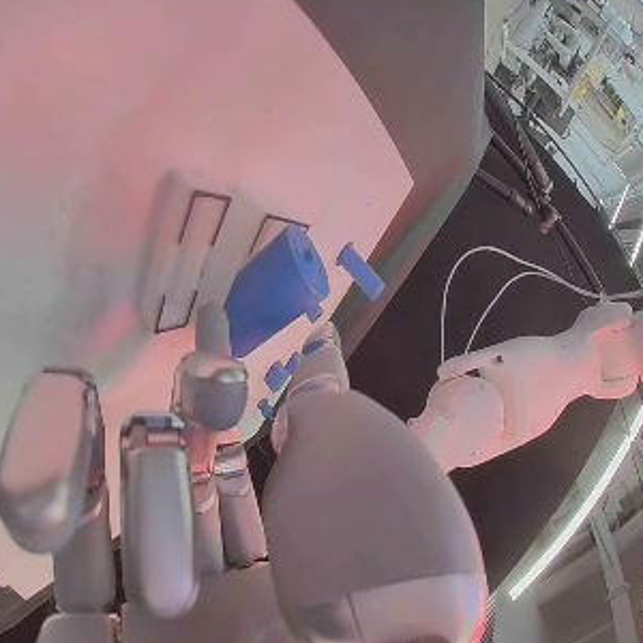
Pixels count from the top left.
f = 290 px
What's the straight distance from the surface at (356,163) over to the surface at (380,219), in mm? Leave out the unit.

108

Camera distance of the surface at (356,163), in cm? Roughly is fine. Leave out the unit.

20

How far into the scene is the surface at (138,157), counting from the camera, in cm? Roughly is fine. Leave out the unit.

8

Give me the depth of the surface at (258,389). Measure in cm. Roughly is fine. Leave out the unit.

30

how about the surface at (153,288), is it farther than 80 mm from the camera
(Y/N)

Y

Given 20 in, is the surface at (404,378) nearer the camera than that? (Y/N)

N

